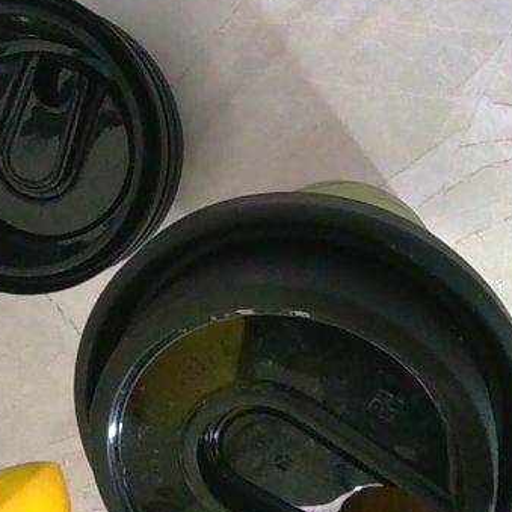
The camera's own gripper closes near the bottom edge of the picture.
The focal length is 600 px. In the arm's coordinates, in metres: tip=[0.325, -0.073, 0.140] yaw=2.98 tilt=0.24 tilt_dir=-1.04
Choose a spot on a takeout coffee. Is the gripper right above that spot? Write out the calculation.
Takeout coffee: pixel (307, 404)
Spot straight below the gripper: (300, 466)
Gap right in the picture: about 0.002 m
Gap up in the picture: about 0.014 m
Picture right, in the arm's axes = (cos(yaw), sin(yaw)) = (cos(2.98), sin(2.98)) = (-0.987, 0.161)
Picture up, in the arm's axes = (-sin(yaw), cos(yaw)) = (-0.161, -0.987)
Move = gap right * picture right + gap up * picture up = 0.002 * (-0.987, 0.161) + 0.014 * (-0.161, -0.987) = (-0.004, -0.013) m
New position = tip + move = (0.325, -0.073) + (-0.004, -0.013) = (0.321, -0.086) m
Distance to move = sqrt((-0.004)^2 + (-0.013)^2) = 0.014 m
Lined up (within 0.02 m)? 0.014 < 0.02, so yes
